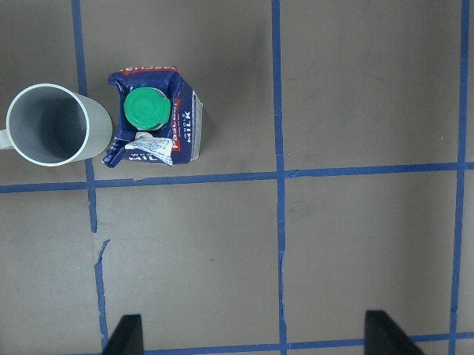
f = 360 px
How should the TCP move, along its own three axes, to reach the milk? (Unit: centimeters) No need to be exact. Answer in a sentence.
Go 6 centimetres to the left, 10 centimetres up and 12 centimetres forward.
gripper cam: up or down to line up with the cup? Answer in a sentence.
That's a move up.
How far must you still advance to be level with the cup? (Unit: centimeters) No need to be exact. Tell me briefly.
Close to 30 centimetres.
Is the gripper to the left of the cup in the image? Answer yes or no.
no
